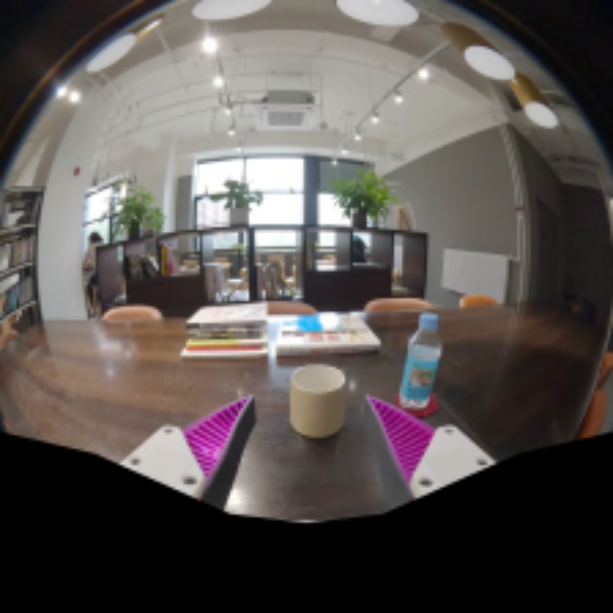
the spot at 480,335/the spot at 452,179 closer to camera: spot at 480,335
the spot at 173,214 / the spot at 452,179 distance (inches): 256.1
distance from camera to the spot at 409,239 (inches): 85.0
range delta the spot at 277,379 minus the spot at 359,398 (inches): 3.0
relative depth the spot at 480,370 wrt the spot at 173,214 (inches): -191.7
